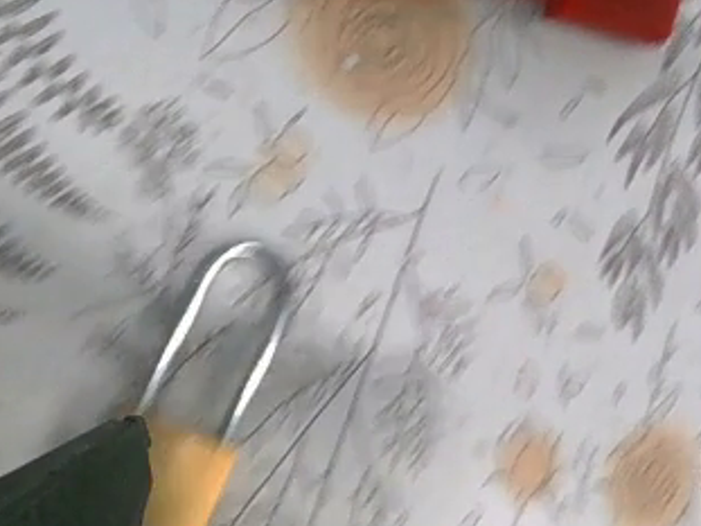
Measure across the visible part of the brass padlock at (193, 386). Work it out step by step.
True span ≈ 2.4 cm
Edge pixels: (153, 371), (246, 407)
Span in pixels = √((246 - 153)² + (407 - 371)²) = 100 px
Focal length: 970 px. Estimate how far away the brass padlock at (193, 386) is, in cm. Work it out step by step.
Depth = focal length · true span / span in pixels = 970 · 2.4 / 100 = 23.3 cm
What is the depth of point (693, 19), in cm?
27.0
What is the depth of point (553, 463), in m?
0.26
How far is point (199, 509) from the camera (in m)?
0.22
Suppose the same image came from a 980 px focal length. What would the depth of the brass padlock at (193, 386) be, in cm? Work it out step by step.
Depth = focal length · true span / span in pixels = 980 · 2.4 / 100 = 23.5 cm
